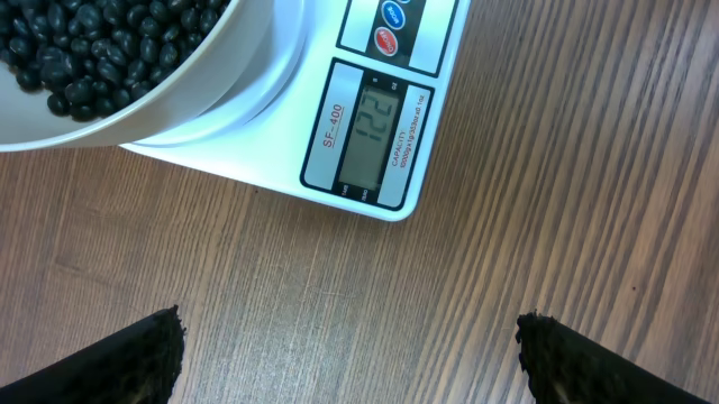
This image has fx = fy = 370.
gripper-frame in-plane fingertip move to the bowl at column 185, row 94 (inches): left: 2.2, then up: 2.1
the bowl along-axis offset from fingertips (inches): 2.0
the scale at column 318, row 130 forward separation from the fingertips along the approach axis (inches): 4.4
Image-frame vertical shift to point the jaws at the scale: up
